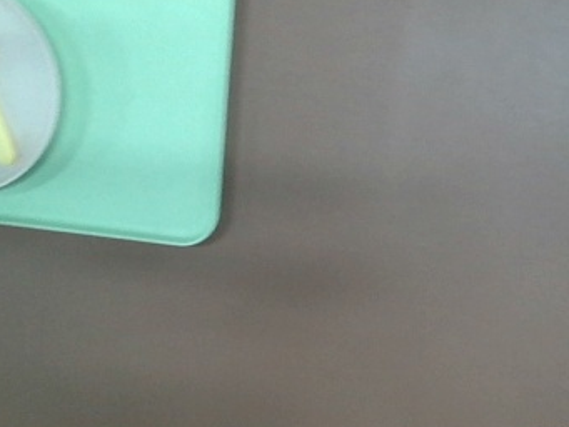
<question>I need to know: is the spot at pixel column 356, row 42 over 20 centimeters from the camera? Write 1 for yes and 0 for no.</question>
<answer>1</answer>
<question>Depth of the spot at pixel column 130, row 362 from the viewer?</question>
<answer>67.9 centimeters</answer>
<question>which is nearer, the spot at pixel column 144, row 332 or the spot at pixel column 503, row 115</question>
<answer>the spot at pixel column 503, row 115</answer>
<question>Let me know the depth of the spot at pixel column 534, row 271.</question>
<answer>57.2 centimeters</answer>
<question>Checking: how far is the spot at pixel column 439, row 99 from my camera right now?</question>
<answer>56.9 centimeters</answer>
<question>What's the range from the camera to the spot at pixel column 92, row 221?</question>
<answer>66.0 centimeters</answer>
<question>If you measured straight from the spot at pixel column 356, row 42 to the spot at pixel column 439, row 99 with a ruler, what would you get?</question>
<answer>9.1 centimeters</answer>
